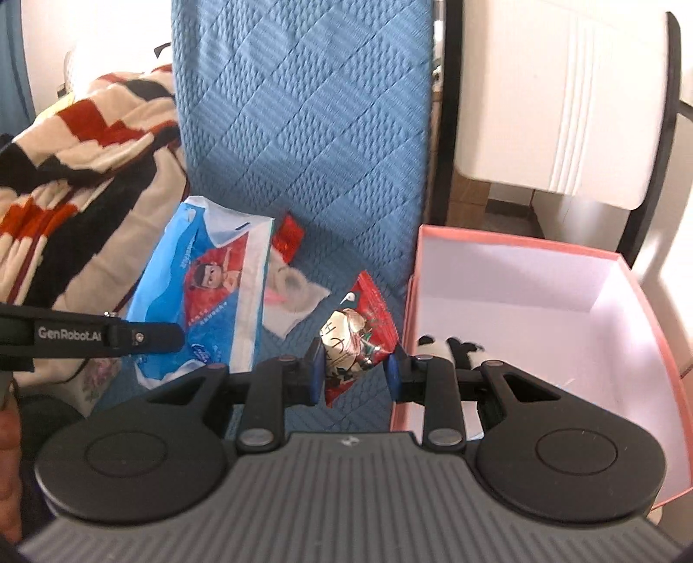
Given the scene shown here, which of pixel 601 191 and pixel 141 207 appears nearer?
pixel 601 191

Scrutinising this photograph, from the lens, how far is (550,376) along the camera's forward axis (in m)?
0.351

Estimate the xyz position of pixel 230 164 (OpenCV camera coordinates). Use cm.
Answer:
(-17.3, -14.8, 41.7)

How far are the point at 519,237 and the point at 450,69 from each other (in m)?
0.216

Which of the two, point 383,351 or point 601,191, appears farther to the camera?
point 601,191

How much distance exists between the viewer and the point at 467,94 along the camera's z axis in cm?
29.2

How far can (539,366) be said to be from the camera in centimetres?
36.1

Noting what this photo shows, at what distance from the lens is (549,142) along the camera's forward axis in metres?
0.292

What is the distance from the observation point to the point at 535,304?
0.413m

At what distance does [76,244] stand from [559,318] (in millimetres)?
700

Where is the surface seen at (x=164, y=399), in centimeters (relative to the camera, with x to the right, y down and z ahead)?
(-4.8, 3.3, 6.7)

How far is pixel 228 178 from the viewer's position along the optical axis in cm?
43.1

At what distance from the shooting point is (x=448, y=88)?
29.4cm

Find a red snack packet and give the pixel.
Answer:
(357, 334)

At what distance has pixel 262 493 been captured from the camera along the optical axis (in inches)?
1.62

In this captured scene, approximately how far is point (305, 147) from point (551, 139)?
0.295 m

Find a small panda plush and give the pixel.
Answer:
(451, 349)

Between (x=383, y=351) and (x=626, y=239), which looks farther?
(x=626, y=239)

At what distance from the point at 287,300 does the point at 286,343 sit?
0.204 feet

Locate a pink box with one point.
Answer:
(641, 286)

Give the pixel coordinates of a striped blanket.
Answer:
[78, 143]
